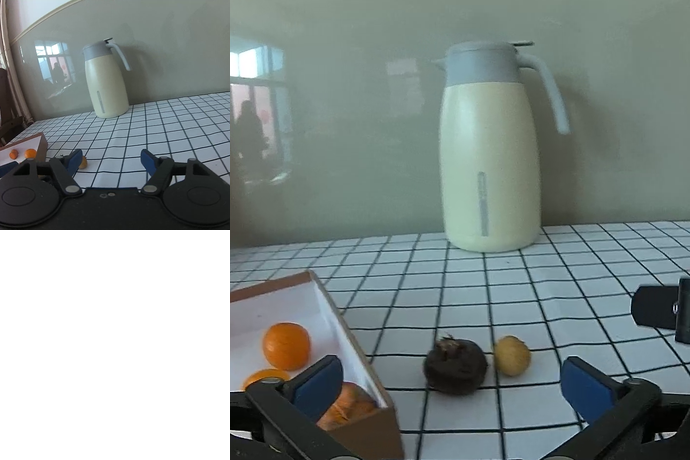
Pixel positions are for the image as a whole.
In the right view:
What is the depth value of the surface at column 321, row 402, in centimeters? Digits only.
10.2
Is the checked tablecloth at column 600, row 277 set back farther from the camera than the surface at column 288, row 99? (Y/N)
N
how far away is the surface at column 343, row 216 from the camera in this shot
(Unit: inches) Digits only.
23.7
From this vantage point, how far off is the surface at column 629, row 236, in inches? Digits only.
19.6
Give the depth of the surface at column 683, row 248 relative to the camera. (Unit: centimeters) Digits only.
44.1
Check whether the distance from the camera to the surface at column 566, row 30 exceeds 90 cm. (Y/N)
N
